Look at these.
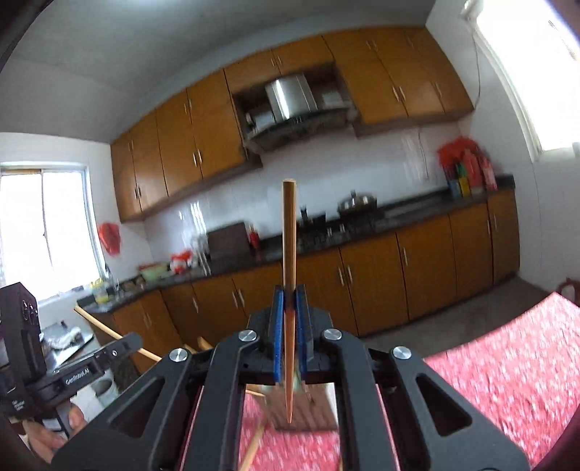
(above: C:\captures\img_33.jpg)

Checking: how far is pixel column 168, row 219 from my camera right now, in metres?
About 2.23m

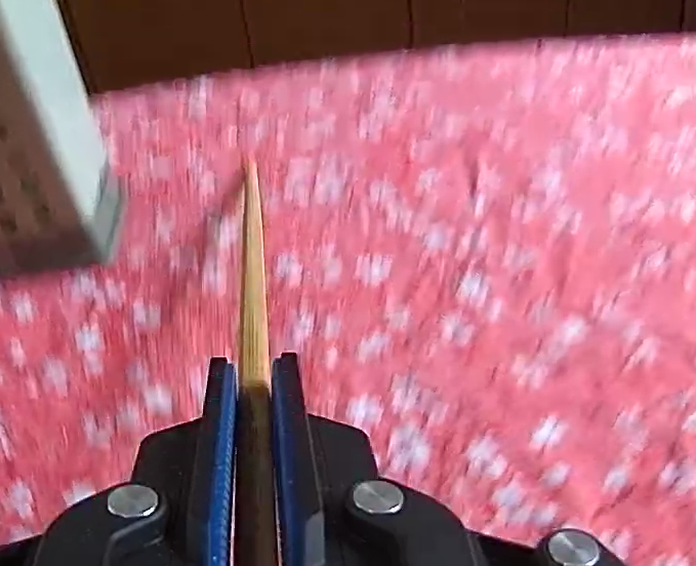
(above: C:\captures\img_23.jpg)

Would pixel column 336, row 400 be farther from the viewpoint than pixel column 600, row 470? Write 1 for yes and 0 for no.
1

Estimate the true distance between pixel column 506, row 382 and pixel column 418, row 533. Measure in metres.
About 0.13m

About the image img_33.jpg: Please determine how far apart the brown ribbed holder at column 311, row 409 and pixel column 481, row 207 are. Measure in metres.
About 1.63m

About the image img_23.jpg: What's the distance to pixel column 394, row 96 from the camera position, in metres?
About 0.33m

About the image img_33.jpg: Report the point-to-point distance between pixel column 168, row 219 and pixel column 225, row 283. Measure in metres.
About 1.25m

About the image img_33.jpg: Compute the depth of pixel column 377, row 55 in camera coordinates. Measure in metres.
About 1.28m

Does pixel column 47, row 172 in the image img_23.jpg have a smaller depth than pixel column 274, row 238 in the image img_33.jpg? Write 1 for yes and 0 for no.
1

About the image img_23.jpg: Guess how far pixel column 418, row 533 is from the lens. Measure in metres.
About 0.08m

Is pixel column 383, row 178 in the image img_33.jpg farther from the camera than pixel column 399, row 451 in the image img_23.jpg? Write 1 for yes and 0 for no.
1

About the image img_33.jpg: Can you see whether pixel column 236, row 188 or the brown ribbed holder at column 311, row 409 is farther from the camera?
Pixel column 236, row 188

